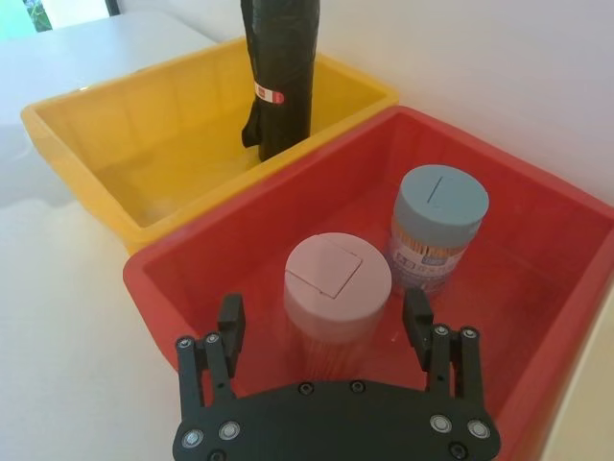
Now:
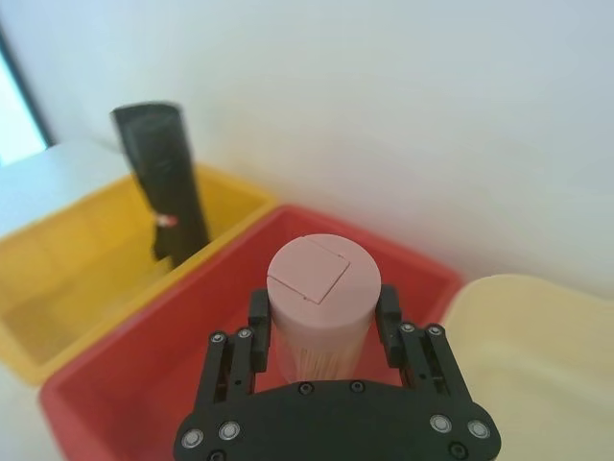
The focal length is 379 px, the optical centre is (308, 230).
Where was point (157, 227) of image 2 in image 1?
[254, 108]
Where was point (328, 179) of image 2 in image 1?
[459, 83]
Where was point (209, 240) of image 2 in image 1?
[307, 134]
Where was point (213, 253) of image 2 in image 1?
[323, 142]
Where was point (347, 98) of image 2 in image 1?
out of view
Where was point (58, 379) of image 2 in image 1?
[155, 244]
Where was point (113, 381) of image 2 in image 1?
[205, 261]
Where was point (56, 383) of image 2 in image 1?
[153, 248]
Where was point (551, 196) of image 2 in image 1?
out of view
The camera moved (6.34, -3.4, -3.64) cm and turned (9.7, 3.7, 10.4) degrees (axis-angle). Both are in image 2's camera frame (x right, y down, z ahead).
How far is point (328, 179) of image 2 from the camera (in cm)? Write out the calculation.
Match in image 1: (459, 83)
Lens distortion: small
Without the rotation = (459, 83) rotated by (-9.7, -3.7, -10.4) degrees = (403, 134)
Parallax in x = 403 - 328 = 75 px
Pixels from centre = 403 - 308 = 95 px
Depth = (focal length · move right - pixels from centre · move ahead) / parallax = (379 · 6.34 - 95 · (-3.64)) / 75 = (2402.86 - (-345.8)) / 75 = 2748.66 / 75 = 36.6 cm
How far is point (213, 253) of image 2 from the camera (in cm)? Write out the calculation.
Match in image 1: (323, 142)
Lens distortion: small
Without the rotation = (323, 142) rotated by (-9.7, -3.7, -10.4) degrees = (289, 208)
Parallax in x = 289 - 213 = 76 px
Pixels from centre = 289 - 308 = -19 px
Depth = (focal length · move right - pixels from centre · move ahead) / parallax = (379 · 6.34 - (-19) · (-3.64)) / 76 = (2402.86 - 69.16) / 76 = 2333.7 / 76 = 30.7 cm
